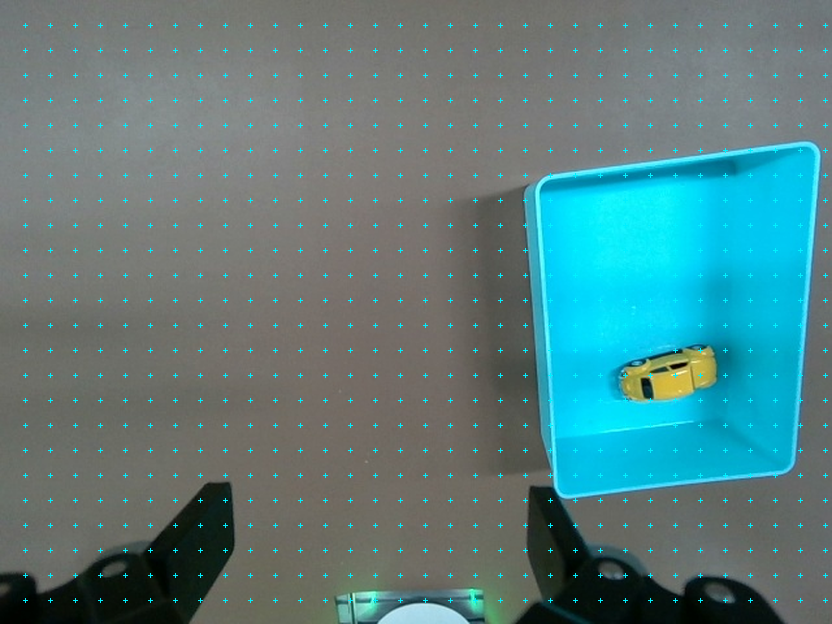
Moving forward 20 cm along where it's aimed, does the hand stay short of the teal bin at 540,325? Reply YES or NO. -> YES
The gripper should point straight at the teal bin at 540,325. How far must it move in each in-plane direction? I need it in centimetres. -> Lining the jaws up with the teal bin at 540,325 requires a translation of 13.4 cm right and 0.9 cm up.
